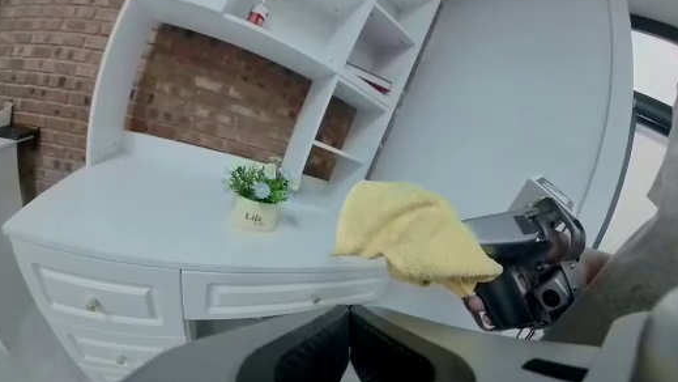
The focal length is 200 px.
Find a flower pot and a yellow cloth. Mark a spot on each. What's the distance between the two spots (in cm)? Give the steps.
Flower pot: pixel (255, 216), depth: about 45.7 cm
Yellow cloth: pixel (405, 223), depth: about 13.5 cm
Offset across the image: about 26.7 cm
Depth offset = 45.7 - 13.5 = 32.2 cm
Straight-line distance = sqrt(offset across the image^2 + depth offset^2) = sqrt(26.7^2 + 32.2^2) = 41.8 cm
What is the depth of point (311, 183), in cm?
101.1
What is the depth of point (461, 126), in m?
0.856
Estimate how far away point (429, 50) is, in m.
1.017
